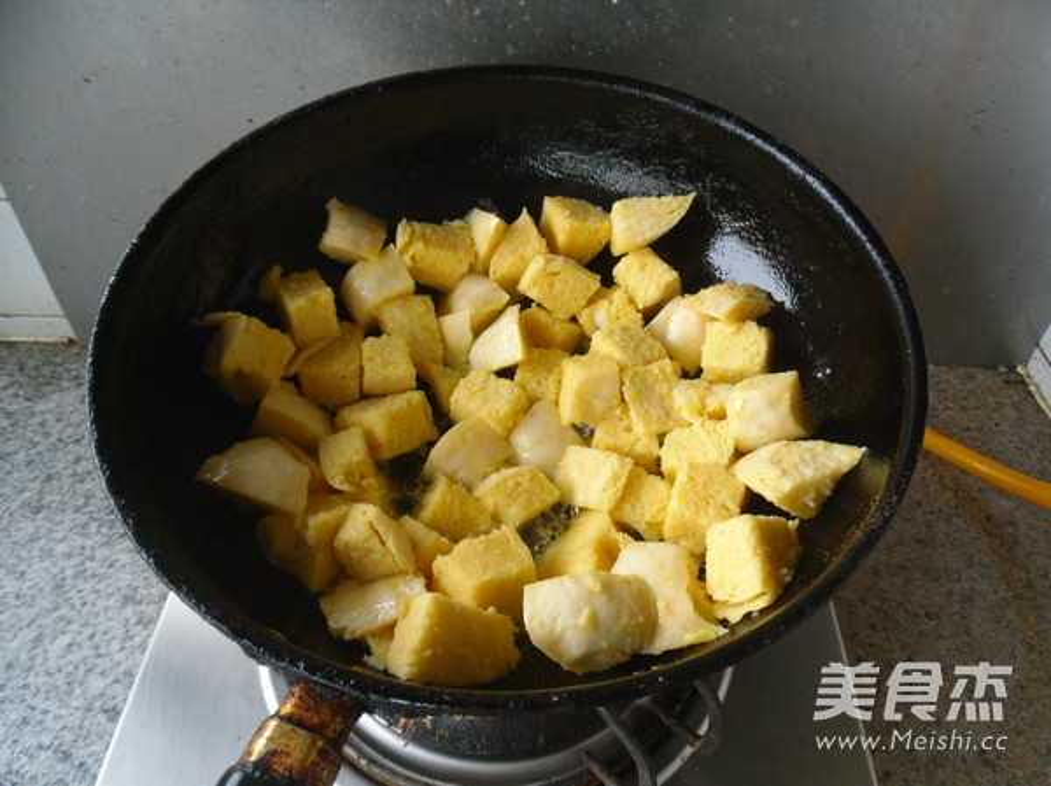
i need the depth for the wok rim
Answer in inches. Roughly is fine. Maybe 19 in.
How much depth separates the fried tofu cube at (797, 473) from the spot at (994, 238) (inches)? Roughly is fine. Around 5 in deeper.
depth of the golden brown cube at (451, 643)
Answer in inches. Roughly is fine. About 20 in.
I want to know how far the spot at (358, 307) is from the camera. Answer in inches. Roughly is fine. I'd say 25 in.
How far from the camera would you say the spot at (964, 634) is (inches)? Roughly is fine. About 26 in.
Range to the spot at (535, 188) (inches)? Roughly is fine. 26 in, roughly.
In the actual world, the golden brown cube at (451, 643) is how far from the wok rim at (529, 695) (inches)? Roughly is fine. It comes to 2 in.
